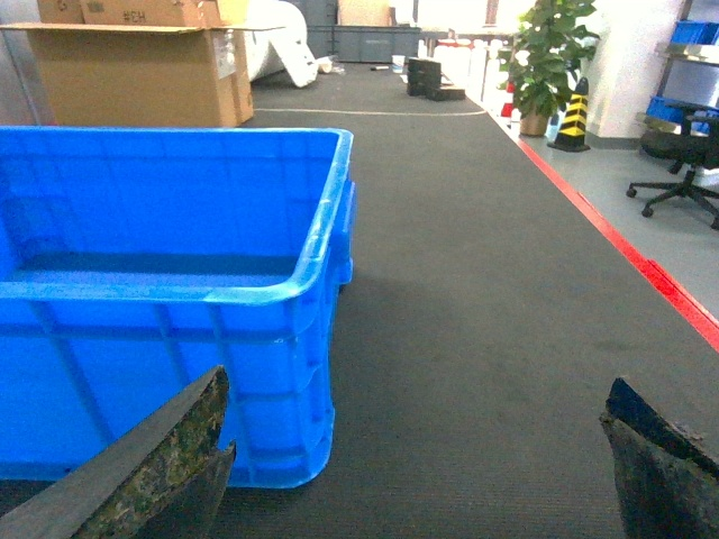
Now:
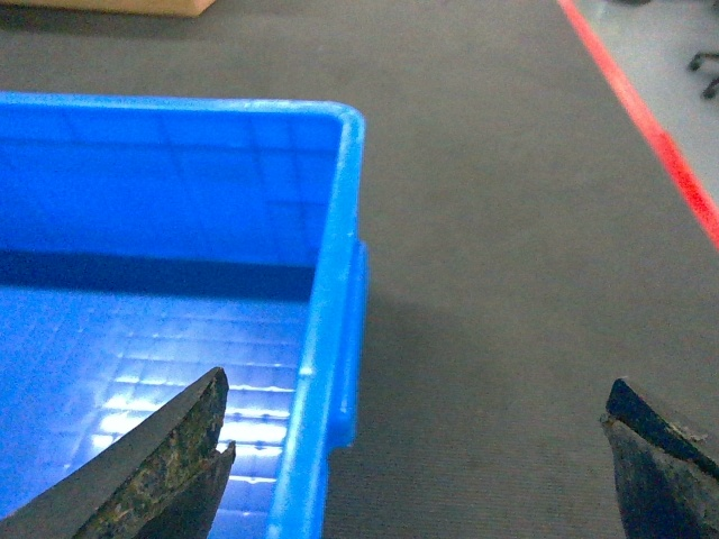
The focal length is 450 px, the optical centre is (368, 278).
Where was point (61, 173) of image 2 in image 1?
[147, 182]
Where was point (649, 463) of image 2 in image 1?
on the gripper
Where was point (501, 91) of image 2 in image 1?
[456, 172]
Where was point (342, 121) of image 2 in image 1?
[338, 135]
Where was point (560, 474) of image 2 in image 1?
[501, 359]
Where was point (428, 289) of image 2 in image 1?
[402, 271]
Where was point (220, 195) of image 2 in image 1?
[255, 195]
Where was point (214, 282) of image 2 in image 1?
[243, 265]
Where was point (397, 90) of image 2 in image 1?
[376, 172]
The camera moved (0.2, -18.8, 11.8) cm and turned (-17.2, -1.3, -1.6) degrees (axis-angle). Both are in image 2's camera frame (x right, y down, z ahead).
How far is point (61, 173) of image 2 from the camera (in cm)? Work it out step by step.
Same point in image 1: (147, 182)
Lens distortion: small
With the camera's turn undone = (147, 182) rotated by (17.2, 1.3, 1.6) degrees = (139, 21)
Shift in y = 21 - 173 = -152 px
Pixels from centre = 21 - 278 = -257 px
Depth = (focal length * move down - pixels from centre * move ahead) / shift = (450 * (-18.8) - (-257) * 11.8) / (-152) = (-8460 - (-3032.6)) / (-152) = -5427.4 / (-152) = 35.7 cm
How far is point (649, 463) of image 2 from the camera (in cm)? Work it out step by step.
Same point in image 1: it moves with the camera, so can't triangulate
Depth ~ 8.3 cm
